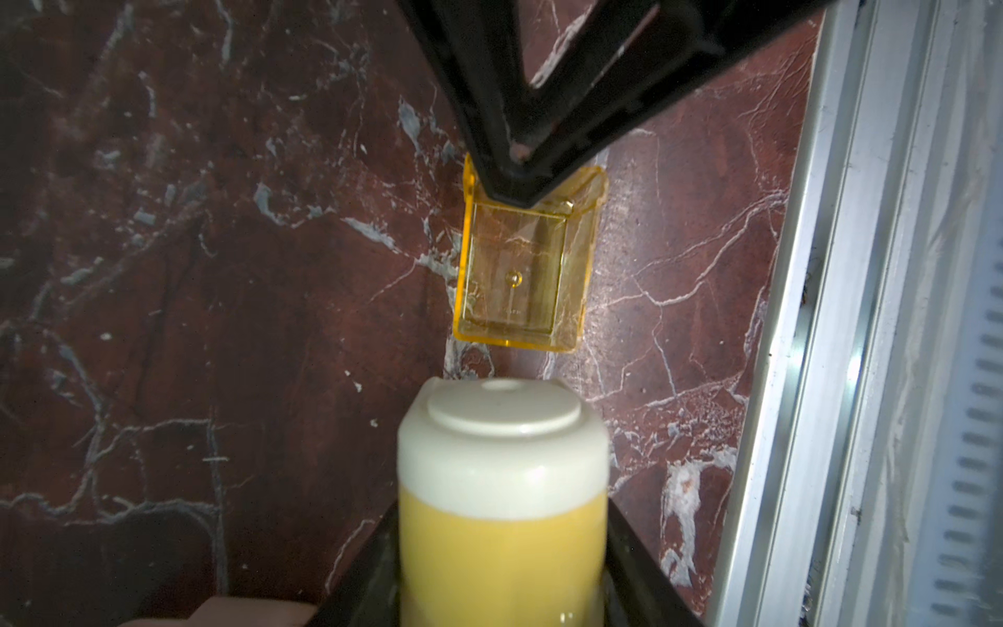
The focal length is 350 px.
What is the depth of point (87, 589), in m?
0.13
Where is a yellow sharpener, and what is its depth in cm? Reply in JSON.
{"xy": [527, 249], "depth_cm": 14.7}
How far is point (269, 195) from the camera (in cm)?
13.7
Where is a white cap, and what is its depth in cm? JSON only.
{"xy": [503, 445], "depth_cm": 6.5}
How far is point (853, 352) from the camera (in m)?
0.16
